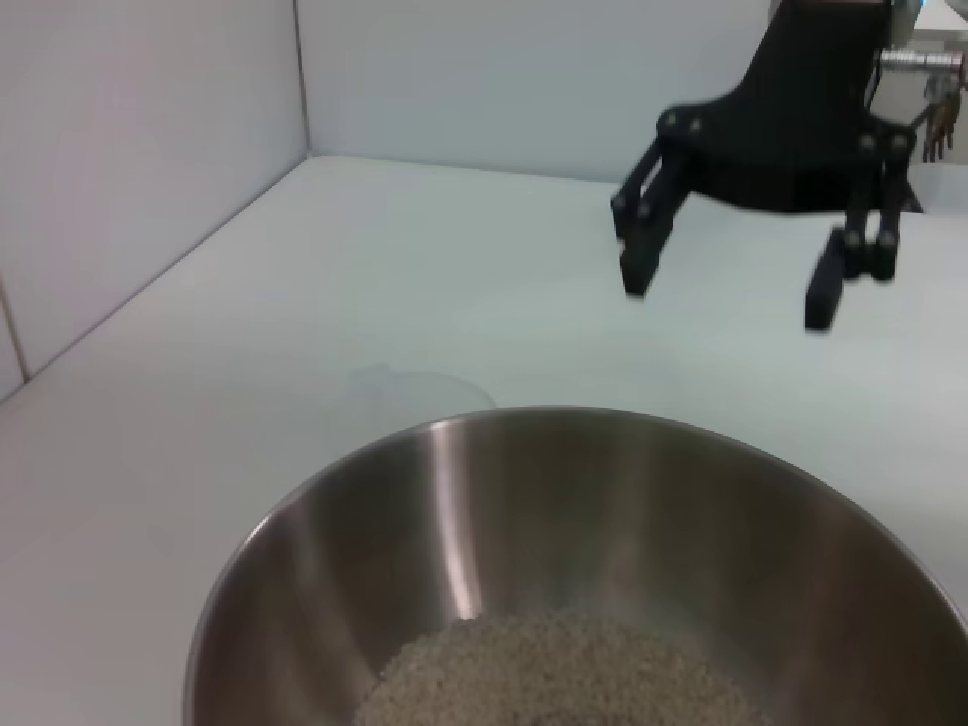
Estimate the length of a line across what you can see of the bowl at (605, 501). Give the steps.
Physical span ≈ 21.2 cm
Edge pixels: (227, 566), (920, 566)
Apparent span = 920 - 227 = 693 px
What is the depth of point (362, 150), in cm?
83.7
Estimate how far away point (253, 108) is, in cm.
73.4
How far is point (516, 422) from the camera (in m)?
0.362
